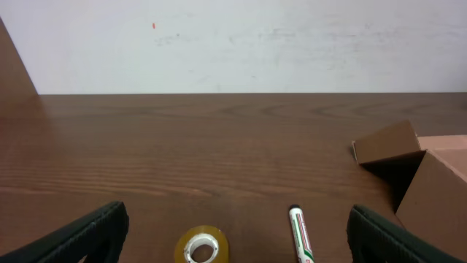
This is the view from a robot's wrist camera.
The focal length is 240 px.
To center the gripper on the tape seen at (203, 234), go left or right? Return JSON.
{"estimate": "left"}

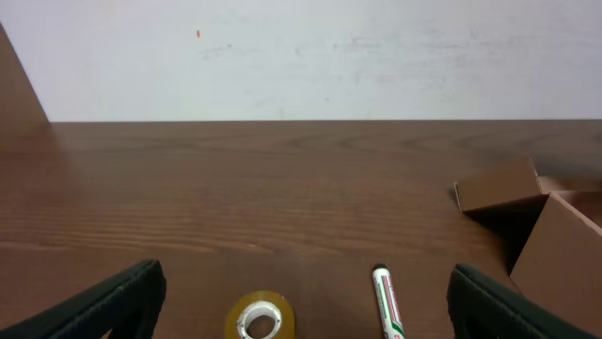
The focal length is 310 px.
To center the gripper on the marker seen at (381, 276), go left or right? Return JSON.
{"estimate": "right"}

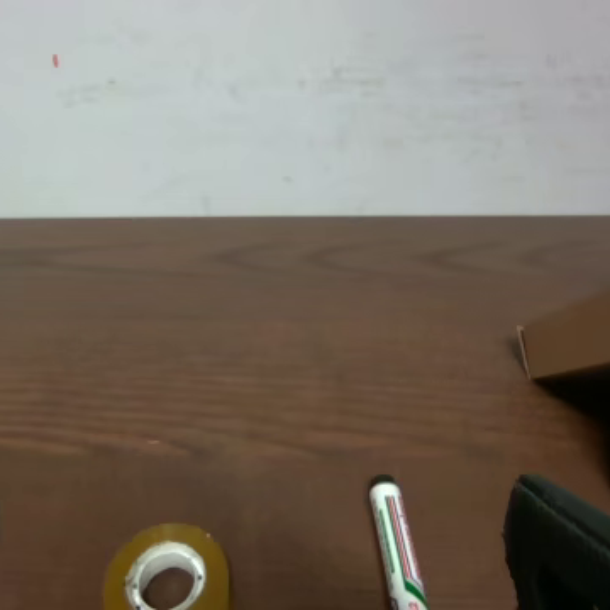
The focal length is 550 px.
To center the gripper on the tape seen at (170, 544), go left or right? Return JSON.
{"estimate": "left"}

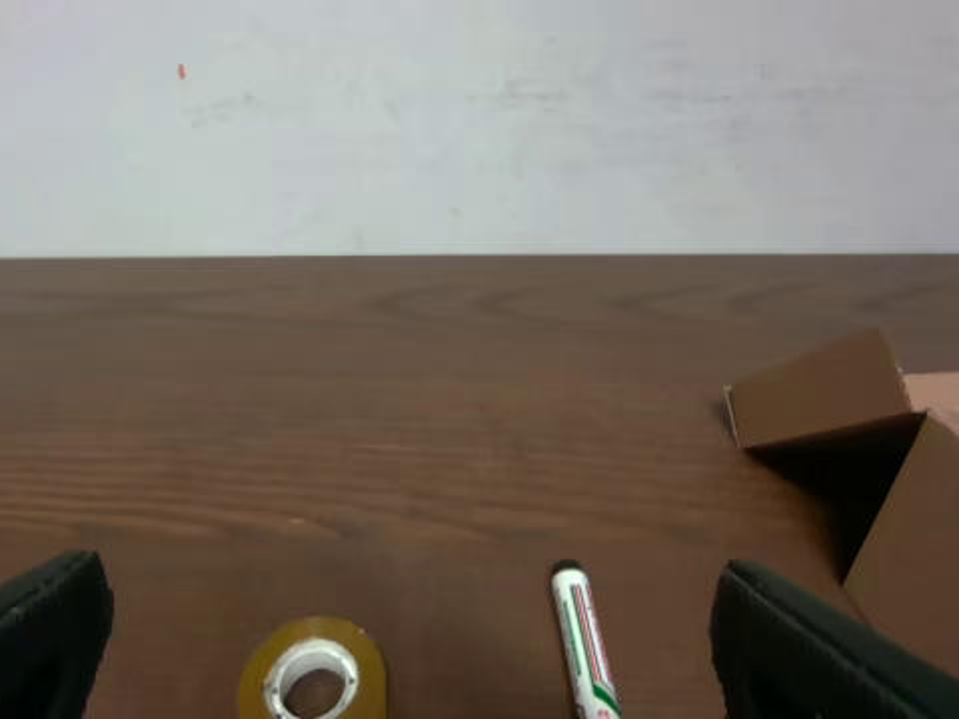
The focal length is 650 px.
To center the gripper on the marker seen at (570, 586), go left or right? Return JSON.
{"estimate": "right"}

